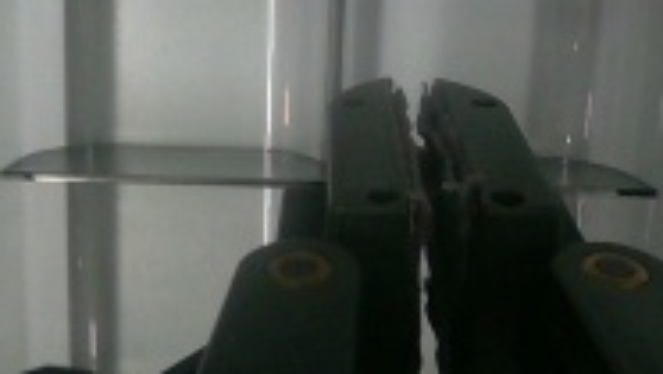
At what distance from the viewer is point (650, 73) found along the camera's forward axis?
15.7 cm

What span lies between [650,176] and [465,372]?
0.082m

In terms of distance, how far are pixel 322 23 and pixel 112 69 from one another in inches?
1.72

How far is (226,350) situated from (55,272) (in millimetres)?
114

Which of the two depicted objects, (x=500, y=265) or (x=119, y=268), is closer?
(x=500, y=265)

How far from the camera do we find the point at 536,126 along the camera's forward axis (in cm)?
16.0

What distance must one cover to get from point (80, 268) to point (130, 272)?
11mm

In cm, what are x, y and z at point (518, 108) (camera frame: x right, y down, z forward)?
(3.9, -1.6, 15.9)

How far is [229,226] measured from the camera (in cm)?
16.4

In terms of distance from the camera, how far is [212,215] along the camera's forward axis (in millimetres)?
163

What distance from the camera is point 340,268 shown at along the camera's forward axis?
0.241 feet

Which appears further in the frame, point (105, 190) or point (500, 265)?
point (105, 190)

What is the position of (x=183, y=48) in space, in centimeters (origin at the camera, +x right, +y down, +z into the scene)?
(-3.0, -2.8, 15.4)

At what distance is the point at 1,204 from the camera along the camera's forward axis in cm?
14.6

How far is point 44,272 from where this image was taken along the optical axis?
0.543ft

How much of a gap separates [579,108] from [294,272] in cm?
10.4

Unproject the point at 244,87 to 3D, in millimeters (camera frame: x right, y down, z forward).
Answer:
(-18, -20, 157)

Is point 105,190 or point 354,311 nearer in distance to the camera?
point 354,311

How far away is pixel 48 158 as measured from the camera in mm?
153

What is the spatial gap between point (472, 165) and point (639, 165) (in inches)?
3.37

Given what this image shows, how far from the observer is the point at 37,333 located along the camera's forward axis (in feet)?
0.555
